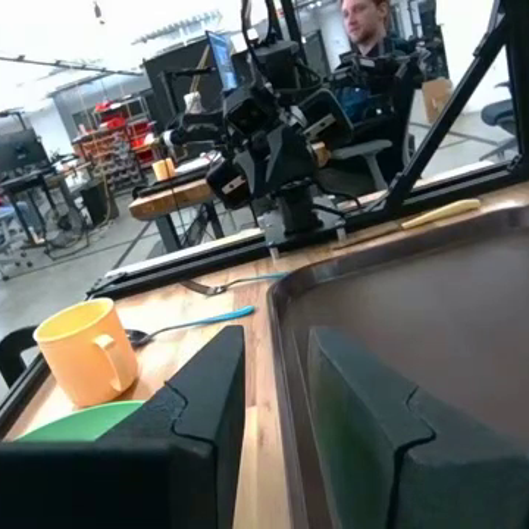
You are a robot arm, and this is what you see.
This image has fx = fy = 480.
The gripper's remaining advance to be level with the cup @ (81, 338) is 32.0 cm.
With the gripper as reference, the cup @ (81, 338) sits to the left.
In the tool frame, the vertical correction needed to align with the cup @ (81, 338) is 16.9 cm down.
